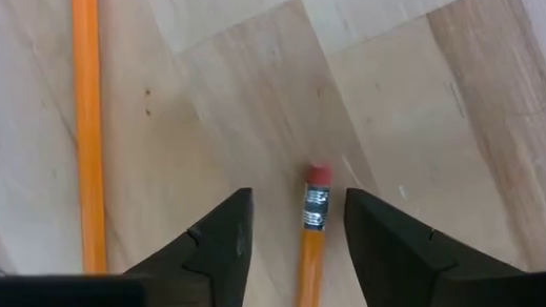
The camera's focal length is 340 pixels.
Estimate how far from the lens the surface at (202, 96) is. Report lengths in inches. 4.1 in
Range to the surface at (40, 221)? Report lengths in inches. 4.7 in
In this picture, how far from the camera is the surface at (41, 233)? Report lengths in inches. 4.8 in
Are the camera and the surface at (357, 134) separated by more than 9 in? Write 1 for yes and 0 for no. 0
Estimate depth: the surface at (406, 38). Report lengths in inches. 3.7 in
